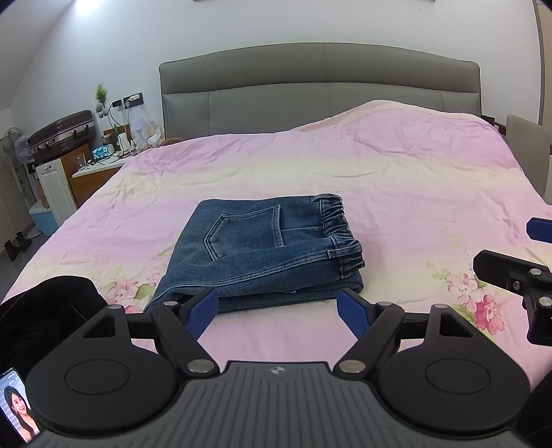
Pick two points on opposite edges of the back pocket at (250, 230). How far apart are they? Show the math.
Physical size ≈ 15.9 cm
Edges: (204, 240), (279, 225)
Size in pixels = √((279 − 204)² + (240 − 225)²) = 76 px
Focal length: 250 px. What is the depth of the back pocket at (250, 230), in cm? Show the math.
Depth = focal length × physical size / size in pixels = 250 × 15.9 / 76 = 52.3 cm
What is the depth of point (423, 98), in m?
1.122
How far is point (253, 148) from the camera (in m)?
0.986
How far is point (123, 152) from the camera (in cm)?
157.4
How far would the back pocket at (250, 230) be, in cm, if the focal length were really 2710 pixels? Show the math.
Depth = focal length × physical size / size in pixels = 2710 × 15.9 / 76 = 567.0 cm
